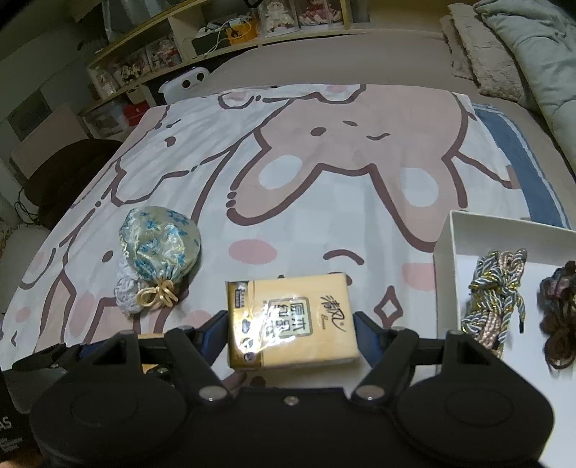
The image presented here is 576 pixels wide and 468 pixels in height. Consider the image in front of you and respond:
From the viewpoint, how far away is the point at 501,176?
234 mm

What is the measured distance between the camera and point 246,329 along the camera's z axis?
0.415 ft

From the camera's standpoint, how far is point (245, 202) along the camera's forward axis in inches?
11.71

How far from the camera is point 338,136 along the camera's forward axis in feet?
1.11

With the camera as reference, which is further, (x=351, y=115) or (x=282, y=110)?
(x=282, y=110)

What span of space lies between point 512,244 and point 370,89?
1.171 ft

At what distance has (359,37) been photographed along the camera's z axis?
66.8 cm

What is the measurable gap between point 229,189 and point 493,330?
11.94 inches

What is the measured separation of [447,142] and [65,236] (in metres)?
0.60

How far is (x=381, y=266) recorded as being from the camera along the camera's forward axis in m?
0.22

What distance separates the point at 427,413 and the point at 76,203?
22.51 inches

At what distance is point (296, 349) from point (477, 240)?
172 millimetres

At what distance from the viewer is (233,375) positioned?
0.623 feet

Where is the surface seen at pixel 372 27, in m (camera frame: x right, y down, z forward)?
(0.287, -0.814, 0.699)

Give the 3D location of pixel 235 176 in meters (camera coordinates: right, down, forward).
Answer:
(-0.074, -0.094, 0.328)

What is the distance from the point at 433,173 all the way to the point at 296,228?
0.17 metres

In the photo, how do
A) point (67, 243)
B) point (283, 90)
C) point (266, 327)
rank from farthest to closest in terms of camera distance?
point (283, 90) → point (67, 243) → point (266, 327)

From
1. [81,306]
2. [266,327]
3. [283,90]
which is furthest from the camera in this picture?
[283,90]

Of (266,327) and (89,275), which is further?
(89,275)

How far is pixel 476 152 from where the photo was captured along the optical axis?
10.41 inches

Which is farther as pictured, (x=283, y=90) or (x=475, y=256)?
(x=283, y=90)

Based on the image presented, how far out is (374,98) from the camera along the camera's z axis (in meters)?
0.38

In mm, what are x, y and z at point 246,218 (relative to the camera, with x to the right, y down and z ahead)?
(-51, -33, 283)
